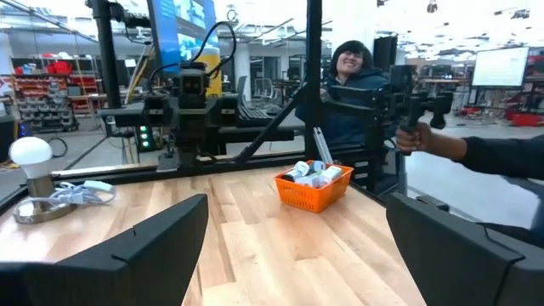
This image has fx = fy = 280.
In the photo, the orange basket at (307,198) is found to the right of the gripper.
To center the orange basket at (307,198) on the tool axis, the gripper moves 5 cm to the right and 20 cm down.
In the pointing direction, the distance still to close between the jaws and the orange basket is 37 cm.
